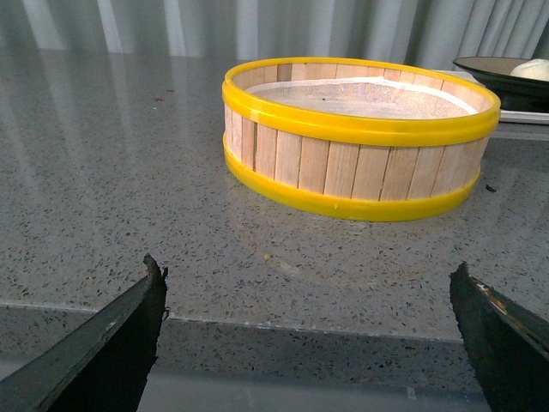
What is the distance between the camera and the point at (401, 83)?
approx. 363 millimeters
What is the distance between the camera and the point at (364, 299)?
approx. 169 millimeters
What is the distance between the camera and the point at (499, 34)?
approx. 667 millimeters
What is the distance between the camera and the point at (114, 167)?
approx. 278 millimeters
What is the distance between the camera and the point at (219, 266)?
approx. 185 millimeters
